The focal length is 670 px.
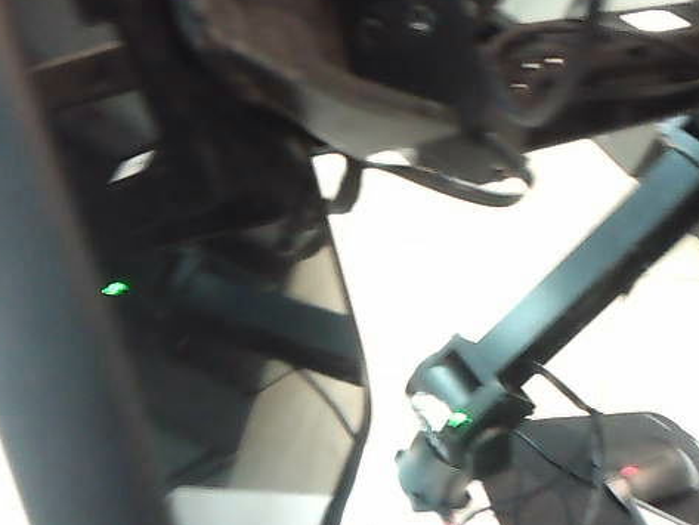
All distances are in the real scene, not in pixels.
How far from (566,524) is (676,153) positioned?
334 millimetres

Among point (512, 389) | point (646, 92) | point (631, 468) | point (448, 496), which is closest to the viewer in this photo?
point (646, 92)

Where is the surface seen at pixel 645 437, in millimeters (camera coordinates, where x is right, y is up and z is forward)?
(319, -188, 703)

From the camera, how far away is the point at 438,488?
1.746ft

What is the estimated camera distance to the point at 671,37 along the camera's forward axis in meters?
0.340

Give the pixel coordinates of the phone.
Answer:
(262,420)

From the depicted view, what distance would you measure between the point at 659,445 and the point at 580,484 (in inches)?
5.27

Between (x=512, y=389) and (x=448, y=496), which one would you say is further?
(x=448, y=496)

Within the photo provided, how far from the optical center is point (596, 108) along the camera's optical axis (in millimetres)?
338

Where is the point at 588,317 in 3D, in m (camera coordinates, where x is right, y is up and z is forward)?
(0.170, -0.039, 0.468)

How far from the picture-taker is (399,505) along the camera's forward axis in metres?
0.541

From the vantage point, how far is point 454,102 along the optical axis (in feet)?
0.487

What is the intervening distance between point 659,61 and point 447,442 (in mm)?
284

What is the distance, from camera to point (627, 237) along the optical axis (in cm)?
44.8

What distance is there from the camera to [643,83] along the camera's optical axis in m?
0.345

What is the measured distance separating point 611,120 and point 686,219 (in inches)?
5.31

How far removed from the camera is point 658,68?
1.132 feet
